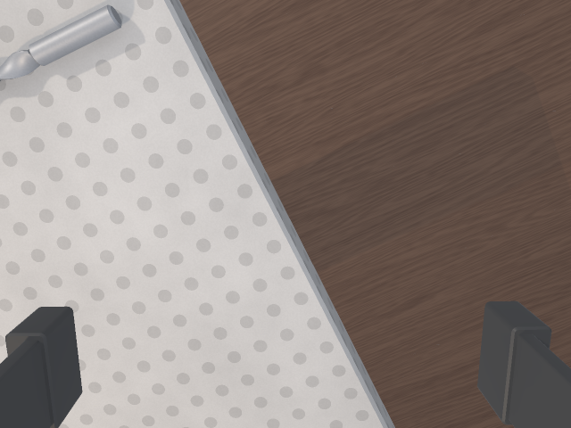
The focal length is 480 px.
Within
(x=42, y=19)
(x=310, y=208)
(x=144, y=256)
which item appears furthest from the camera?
(x=310, y=208)

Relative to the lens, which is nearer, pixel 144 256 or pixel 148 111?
pixel 148 111

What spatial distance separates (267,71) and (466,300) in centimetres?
62.5

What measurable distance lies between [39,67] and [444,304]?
951mm

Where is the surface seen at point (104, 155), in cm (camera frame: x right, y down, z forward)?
(-8.6, -2.8, 22.5)

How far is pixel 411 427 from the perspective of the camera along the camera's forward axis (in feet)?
3.608

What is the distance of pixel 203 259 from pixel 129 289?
1.67 inches

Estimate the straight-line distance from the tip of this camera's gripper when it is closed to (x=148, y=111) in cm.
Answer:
14.2

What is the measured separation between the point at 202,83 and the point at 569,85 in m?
0.892

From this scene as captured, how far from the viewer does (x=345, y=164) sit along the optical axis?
3.061 ft

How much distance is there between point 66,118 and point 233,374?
0.508 ft

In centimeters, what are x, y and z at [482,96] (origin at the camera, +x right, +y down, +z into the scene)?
(36.9, -22.0, 89.2)

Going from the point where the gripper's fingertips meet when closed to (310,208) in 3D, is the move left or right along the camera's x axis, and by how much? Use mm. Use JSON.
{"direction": "right", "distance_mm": 51}

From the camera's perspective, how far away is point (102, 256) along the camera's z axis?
240 mm

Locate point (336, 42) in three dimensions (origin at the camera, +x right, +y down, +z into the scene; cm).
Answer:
(9.4, -31.4, 87.1)

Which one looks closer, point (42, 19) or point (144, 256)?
point (42, 19)

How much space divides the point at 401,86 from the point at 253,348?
74.6 cm

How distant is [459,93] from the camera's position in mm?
891

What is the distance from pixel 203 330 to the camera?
250mm

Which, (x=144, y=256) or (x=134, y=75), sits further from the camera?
(x=144, y=256)

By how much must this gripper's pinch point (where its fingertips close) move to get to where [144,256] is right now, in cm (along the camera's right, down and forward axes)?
(-7.0, -1.3, 11.8)

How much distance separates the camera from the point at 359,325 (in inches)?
40.53

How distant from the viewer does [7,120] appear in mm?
222

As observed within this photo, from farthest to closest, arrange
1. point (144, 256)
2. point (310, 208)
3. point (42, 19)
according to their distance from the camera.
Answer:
point (310, 208), point (144, 256), point (42, 19)

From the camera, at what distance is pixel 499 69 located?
877mm

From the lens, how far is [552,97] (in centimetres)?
88.9
